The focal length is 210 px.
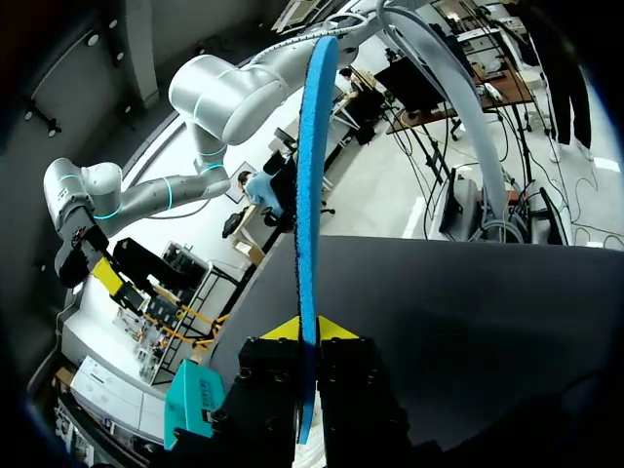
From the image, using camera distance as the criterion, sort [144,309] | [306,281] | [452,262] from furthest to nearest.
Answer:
[144,309], [452,262], [306,281]

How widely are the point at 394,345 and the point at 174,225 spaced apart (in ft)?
10.201

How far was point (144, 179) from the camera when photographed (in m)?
2.233

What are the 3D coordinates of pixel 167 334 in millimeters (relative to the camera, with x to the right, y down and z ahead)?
(-2035, 1362, 2176)

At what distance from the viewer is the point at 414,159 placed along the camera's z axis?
1.923 meters

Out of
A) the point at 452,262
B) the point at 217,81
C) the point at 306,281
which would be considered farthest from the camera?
the point at 452,262

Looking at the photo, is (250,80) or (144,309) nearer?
(250,80)

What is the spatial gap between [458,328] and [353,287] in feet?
0.866

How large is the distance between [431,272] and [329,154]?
391.8 cm

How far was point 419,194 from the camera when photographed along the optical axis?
160.5 cm

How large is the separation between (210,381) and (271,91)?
849mm

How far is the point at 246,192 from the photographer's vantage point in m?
2.397

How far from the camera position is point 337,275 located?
20.79 inches

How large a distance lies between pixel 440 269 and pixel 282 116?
378.5 centimetres

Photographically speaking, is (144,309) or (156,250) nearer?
(144,309)

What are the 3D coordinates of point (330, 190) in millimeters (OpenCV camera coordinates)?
(301, -739, 3069)

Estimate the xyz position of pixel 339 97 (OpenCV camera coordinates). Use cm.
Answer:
(62.2, -297.5, 357.4)

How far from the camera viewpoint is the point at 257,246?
2.545 m

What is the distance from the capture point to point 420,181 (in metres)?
1.684

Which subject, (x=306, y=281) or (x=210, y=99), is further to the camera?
(x=210, y=99)

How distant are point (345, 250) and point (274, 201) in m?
1.833

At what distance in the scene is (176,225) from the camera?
8.384 feet

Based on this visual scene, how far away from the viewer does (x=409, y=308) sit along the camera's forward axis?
319 millimetres
